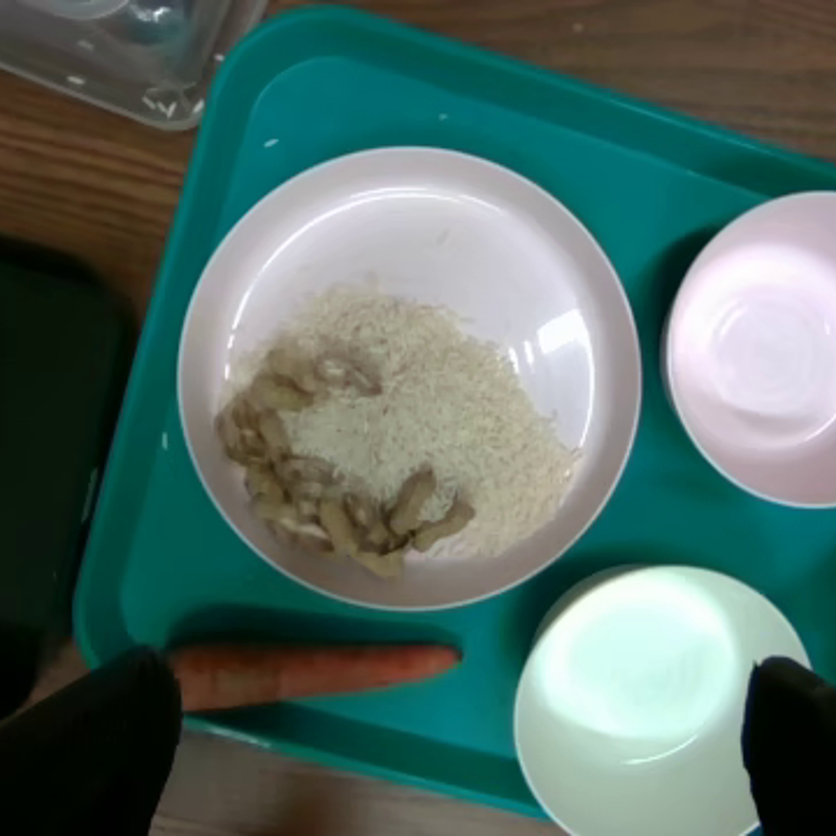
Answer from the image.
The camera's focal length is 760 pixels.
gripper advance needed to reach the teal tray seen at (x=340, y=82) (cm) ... 27
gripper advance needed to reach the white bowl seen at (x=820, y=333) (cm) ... 24
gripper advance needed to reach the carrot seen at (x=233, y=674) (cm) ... 15
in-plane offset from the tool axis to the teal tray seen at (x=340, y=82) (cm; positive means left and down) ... [5, -6]
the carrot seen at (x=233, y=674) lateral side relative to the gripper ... left
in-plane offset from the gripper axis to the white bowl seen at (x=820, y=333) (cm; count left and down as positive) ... [-15, 4]
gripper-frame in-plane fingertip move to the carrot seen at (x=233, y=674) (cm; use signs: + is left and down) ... [9, 15]
